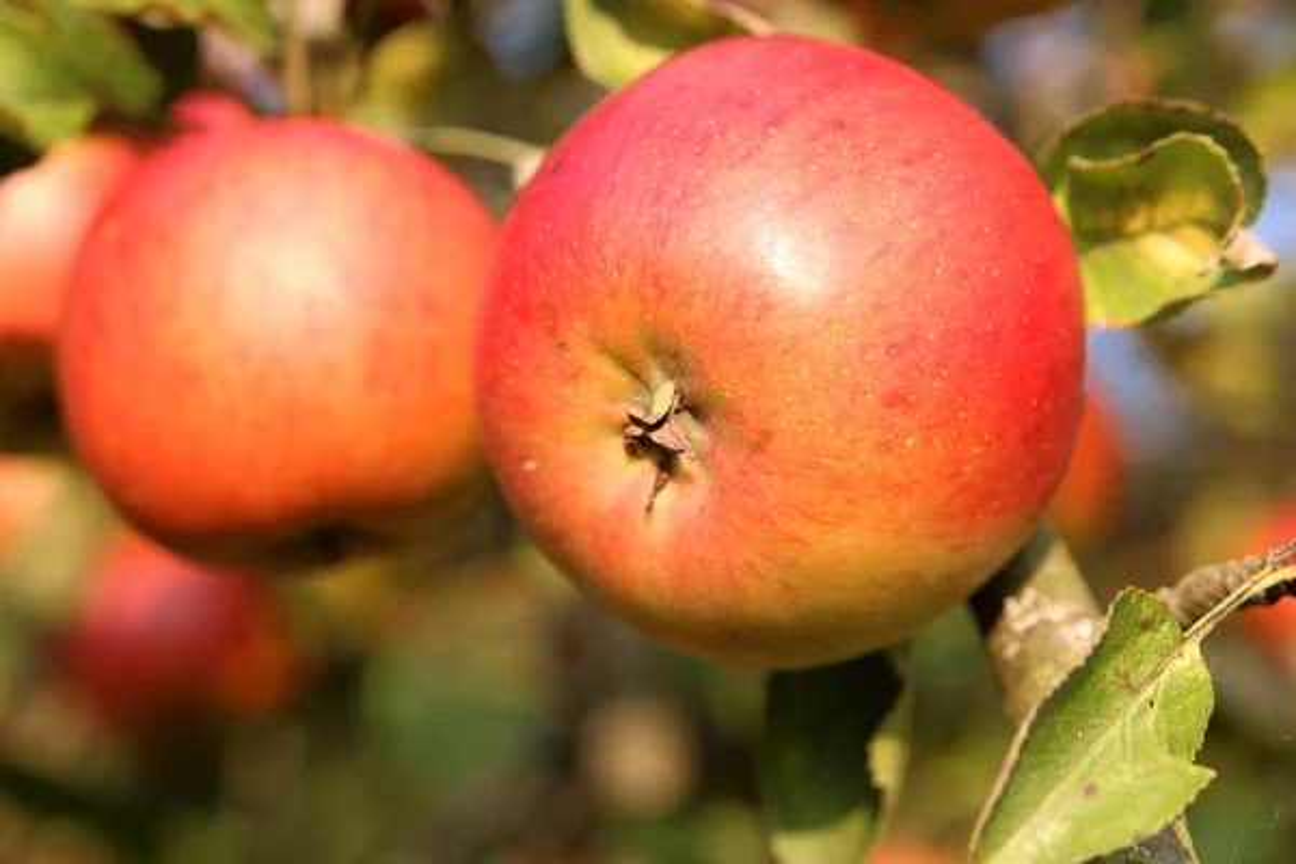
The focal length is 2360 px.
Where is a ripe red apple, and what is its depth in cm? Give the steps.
Location: (783, 353)
Endpoints: (718, 659), (843, 46)
Span in the image = sqrt((843 - 718)^2 + (659 - 46)^2) = 626 px
Real span ≈ 7.8 cm
Distance from the camera = focal length * real span / span in the image = 2360 * 7.8 / 626 = 29.4 cm
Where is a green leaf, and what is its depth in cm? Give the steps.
Location: (1158, 206)
Endpoints: (1109, 109), (1202, 297)
Span in the image = sqrt((1202 - 1109)^2 + (297 - 109)^2) = 210 px
Real span ≈ 2.8 cm
Distance from the camera = focal length * real span / span in the image = 2360 * 2.8 / 210 = 31.5 cm
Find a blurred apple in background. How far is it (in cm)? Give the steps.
Location: (279, 344)
Endpoints: (223, 560), (335, 124)
Span in the image = sqrt((335 - 223)^2 + (560 - 124)^2) = 450 px
Real span ≈ 6.6 cm
Distance from the camera = focal length * real span / span in the image = 2360 * 6.6 / 450 = 34.6 cm
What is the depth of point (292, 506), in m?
0.347
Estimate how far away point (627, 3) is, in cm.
34.2
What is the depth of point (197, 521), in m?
0.347
